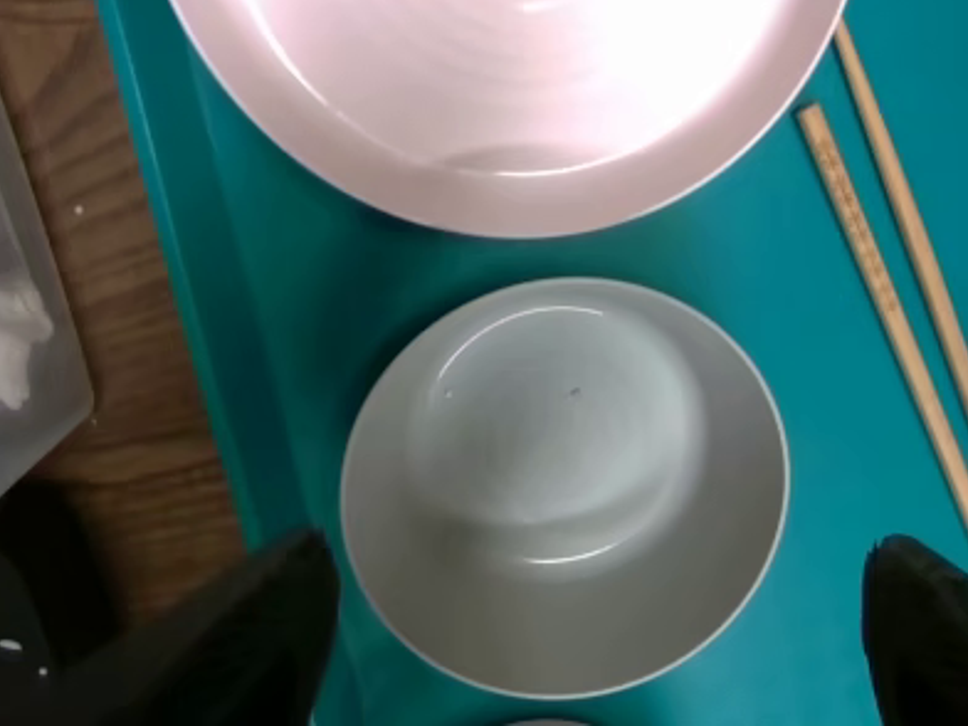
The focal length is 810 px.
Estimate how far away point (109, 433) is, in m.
0.24
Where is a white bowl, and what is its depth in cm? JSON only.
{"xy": [566, 480], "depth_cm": 25.6}
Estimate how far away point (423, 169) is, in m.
0.23
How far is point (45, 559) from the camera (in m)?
0.23
